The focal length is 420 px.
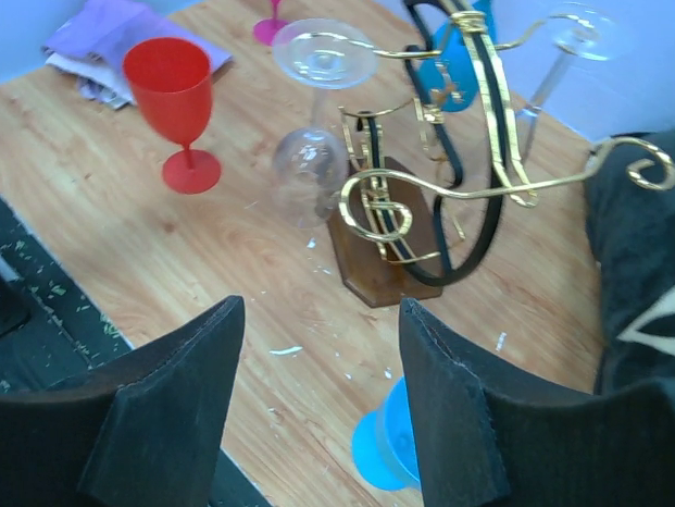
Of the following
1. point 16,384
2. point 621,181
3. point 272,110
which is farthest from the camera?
point 272,110

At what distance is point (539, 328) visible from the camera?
51.1cm

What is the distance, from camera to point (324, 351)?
0.462 m

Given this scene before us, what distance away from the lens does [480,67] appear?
0.285m

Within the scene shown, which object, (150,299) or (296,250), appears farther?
(296,250)

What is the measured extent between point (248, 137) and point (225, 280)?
0.224 m

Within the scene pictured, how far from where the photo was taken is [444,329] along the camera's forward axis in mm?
111

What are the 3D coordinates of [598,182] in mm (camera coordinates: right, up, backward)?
(346, 94, -554)

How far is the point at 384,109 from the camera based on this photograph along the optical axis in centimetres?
66.4

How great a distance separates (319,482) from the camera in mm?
399

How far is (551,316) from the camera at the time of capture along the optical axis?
20.50 inches

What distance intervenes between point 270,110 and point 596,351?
0.544 metres

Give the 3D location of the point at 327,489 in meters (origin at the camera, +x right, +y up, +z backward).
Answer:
(-0.009, -0.222, -0.397)

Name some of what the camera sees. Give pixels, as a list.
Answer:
- rack [428, 189]
- hanging glass [309, 161]

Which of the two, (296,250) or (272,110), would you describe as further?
(272,110)

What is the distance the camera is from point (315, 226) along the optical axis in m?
0.538

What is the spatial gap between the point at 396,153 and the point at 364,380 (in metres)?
0.333

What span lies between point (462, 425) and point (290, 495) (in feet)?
1.234
